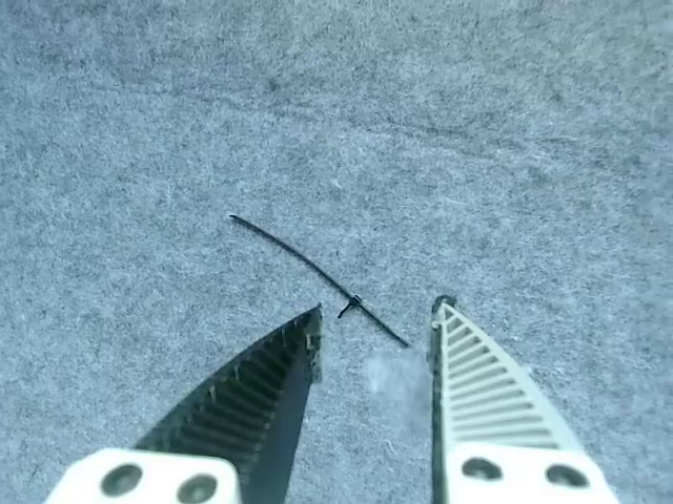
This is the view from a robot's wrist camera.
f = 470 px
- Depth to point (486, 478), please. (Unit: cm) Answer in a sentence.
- Point (486, 478) lies at roughly 7.5 cm from the camera.
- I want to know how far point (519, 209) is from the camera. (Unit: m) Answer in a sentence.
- Measured from the camera, point (519, 209) is 0.208 m away.
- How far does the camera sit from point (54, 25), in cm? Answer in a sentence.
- The range from the camera to point (54, 25) is 26.0 cm.
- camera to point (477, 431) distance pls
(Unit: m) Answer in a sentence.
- From the lens, point (477, 431) is about 0.086 m away.
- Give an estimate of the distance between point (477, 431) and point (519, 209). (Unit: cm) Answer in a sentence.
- The Euclidean distance from point (477, 431) to point (519, 209) measures 14.3 cm.
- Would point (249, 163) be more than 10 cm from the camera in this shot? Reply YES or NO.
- YES
